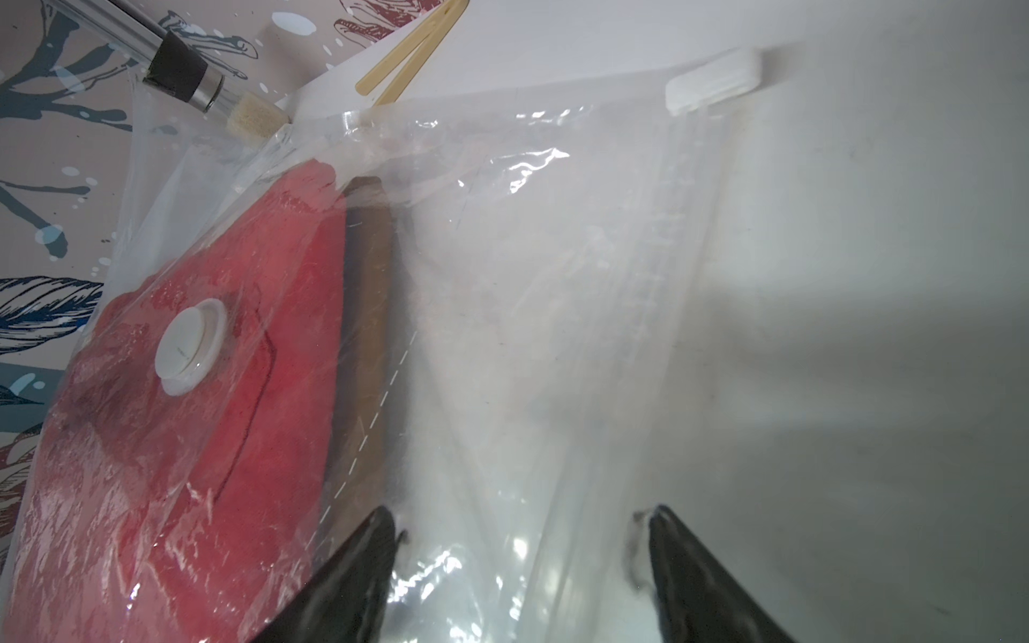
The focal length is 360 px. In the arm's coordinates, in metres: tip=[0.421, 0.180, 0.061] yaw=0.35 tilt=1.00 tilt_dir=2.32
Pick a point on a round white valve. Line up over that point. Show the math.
Round white valve: pixel (194, 333)
Where the gripper would land: (585, 515)
Error right in the image ≈ -0.194 m
Error up in the image ≈ 0.080 m
Image right, in the arm's axes = (cos(yaw), sin(yaw)) = (cos(0.35), sin(0.35)) = (0.939, 0.343)
Image up, in the arm's axes = (-sin(yaw), cos(yaw)) = (-0.343, 0.939)
Move = error right * image right + error up * image up = -0.194 * (0.939, 0.343) + 0.080 * (-0.343, 0.939) = (-0.210, 0.009) m
Target = tip + move = (0.421, 0.180) + (-0.210, 0.009) = (0.211, 0.189) m
Distance to move = sqrt((-0.210)^2 + 0.009^2) = 0.210 m
Lined up before the move (within 0.02 m)? 0.210 >= 0.02, so no
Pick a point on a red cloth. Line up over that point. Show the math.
Red cloth: pixel (173, 507)
Where the gripper would land: (585, 515)
Error right in the image ≈ -0.177 m
Error up in the image ≈ 0.000 m
Image right, in the arm's axes = (cos(yaw), sin(yaw)) = (cos(0.35), sin(0.35)) = (0.939, 0.343)
Image up, in the arm's axes = (-sin(yaw), cos(yaw)) = (-0.343, 0.939)
Move = error right * image right + error up * image up = -0.177 * (0.939, 0.343) + 0.000 * (-0.343, 0.939) = (-0.166, -0.061) m
Target = tip + move = (0.421, 0.180) + (-0.166, -0.061) = (0.255, 0.119) m
Distance to move = sqrt((-0.166)^2 + (-0.061)^2) = 0.177 m
Lined up before the move (within 0.02 m)? 0.177 >= 0.02, so no
